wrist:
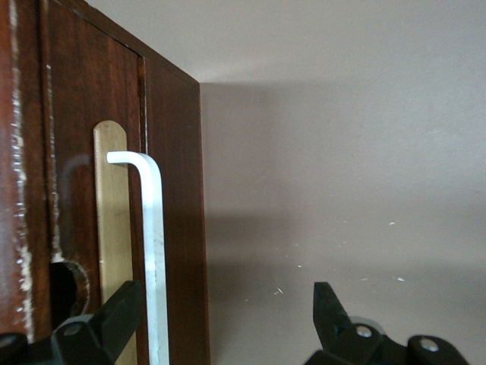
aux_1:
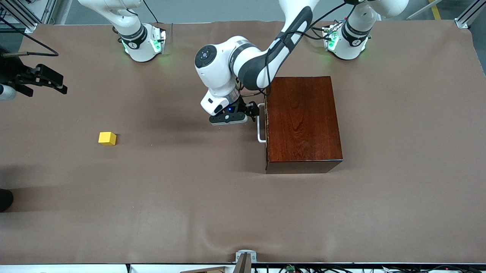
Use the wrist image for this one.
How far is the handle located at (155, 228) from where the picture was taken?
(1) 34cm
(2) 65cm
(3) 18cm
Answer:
3
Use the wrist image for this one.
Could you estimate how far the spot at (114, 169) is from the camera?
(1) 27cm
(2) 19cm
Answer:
2
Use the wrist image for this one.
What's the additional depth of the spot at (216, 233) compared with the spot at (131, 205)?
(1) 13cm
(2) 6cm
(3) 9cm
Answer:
1
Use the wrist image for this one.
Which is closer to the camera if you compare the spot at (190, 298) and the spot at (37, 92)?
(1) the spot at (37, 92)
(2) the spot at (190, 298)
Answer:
1
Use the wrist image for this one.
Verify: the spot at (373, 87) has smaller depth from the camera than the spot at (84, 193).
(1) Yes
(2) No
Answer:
2
